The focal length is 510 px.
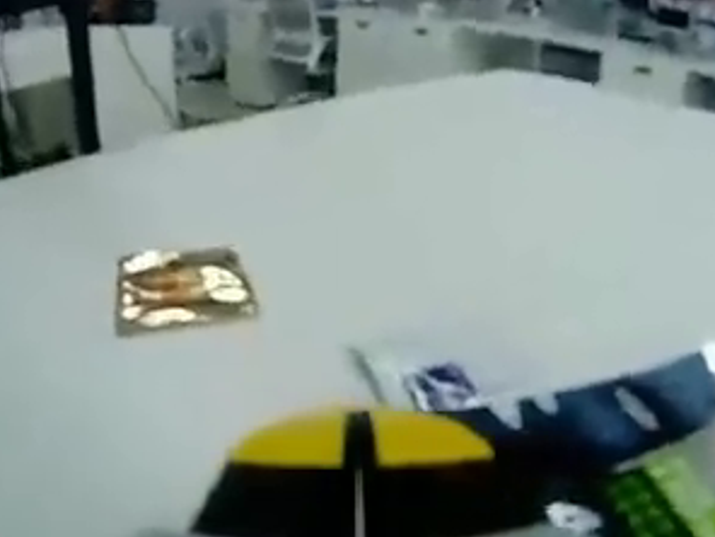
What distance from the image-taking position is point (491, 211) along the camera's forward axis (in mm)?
334

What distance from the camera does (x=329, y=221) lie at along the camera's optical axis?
1.026 ft

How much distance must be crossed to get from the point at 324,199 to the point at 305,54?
299.5 cm

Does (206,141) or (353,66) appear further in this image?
(353,66)

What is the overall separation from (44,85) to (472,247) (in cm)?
175.6

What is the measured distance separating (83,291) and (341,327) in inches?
5.26

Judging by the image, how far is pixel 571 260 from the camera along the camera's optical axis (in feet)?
0.91

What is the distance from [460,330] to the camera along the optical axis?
223 millimetres

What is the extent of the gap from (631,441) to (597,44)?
2350 millimetres

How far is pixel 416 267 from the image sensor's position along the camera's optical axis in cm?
27.0

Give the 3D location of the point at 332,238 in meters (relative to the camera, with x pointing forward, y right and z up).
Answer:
(0.293, -0.015, 0.017)

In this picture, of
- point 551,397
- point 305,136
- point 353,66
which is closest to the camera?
point 551,397

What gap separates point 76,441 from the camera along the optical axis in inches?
6.05

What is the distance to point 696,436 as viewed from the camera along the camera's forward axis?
151mm

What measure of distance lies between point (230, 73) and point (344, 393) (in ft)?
12.23

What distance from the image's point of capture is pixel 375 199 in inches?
13.51

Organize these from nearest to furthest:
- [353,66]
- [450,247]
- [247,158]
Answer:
1. [450,247]
2. [247,158]
3. [353,66]

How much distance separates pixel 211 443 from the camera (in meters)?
0.16

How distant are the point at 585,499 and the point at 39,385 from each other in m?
0.20

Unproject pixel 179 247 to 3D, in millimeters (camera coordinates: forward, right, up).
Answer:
(277, -101, 10)

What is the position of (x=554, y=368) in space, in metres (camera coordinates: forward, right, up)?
(0.198, 0.081, -0.044)

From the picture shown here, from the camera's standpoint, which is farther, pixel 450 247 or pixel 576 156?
pixel 576 156

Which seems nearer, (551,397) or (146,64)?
(551,397)
